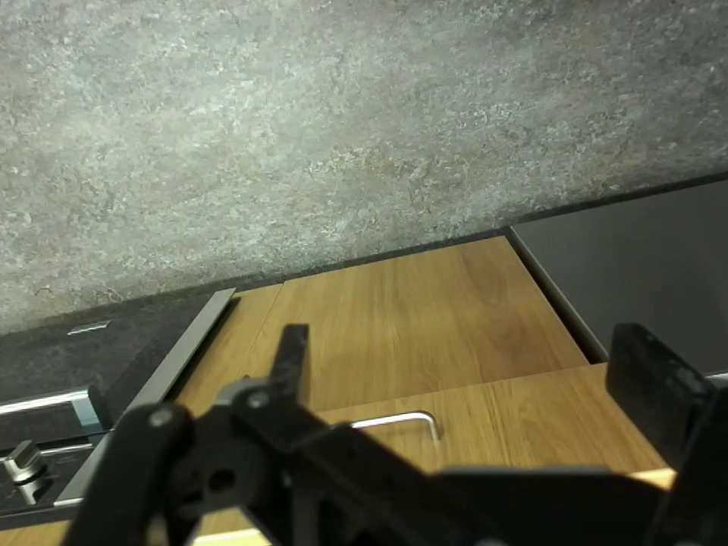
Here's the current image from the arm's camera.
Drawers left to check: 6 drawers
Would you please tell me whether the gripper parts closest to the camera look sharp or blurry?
They look blurry
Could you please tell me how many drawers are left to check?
There are 6 drawers left to check.
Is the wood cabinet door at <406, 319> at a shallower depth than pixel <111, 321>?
Yes
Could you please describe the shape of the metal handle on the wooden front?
A thin bar with a bent end
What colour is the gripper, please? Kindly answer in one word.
Black
